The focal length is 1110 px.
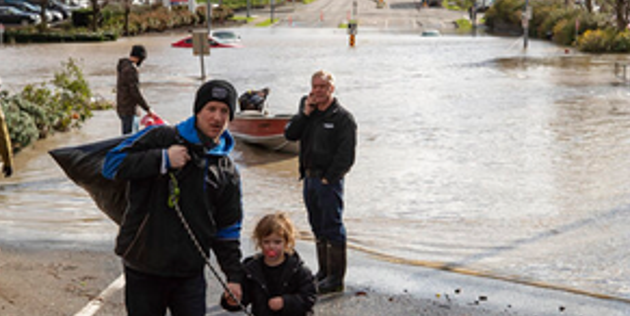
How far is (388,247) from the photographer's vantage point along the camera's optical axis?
1148 centimetres

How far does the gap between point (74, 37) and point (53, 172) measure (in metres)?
47.4

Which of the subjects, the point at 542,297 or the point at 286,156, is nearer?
the point at 542,297

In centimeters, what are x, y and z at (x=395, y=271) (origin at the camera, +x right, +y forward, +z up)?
(73, 1012, -104)

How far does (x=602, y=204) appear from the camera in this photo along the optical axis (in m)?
14.1

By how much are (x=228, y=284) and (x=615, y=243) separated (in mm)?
6983

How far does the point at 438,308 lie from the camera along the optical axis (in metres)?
8.60

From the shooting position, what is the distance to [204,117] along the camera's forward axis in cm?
535

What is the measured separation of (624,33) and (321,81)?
4738 cm

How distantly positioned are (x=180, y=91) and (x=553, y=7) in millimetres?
47303

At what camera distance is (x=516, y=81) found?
36.6 m

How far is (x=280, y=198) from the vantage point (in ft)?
48.3

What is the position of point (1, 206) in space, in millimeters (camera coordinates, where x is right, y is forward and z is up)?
(-3734, 13069, -578)

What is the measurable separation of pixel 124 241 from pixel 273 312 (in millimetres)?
867

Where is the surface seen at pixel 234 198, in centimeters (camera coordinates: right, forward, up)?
(-41, 571, -21)

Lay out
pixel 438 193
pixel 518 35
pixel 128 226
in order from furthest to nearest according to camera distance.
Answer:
1. pixel 518 35
2. pixel 438 193
3. pixel 128 226

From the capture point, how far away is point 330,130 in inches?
355

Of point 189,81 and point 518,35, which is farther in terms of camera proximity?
point 518,35

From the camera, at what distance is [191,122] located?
5.45m

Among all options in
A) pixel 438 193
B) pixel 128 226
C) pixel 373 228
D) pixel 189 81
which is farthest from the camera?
pixel 189 81

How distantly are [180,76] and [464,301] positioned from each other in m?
29.1

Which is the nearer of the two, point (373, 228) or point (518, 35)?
point (373, 228)

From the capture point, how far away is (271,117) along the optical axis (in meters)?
18.9
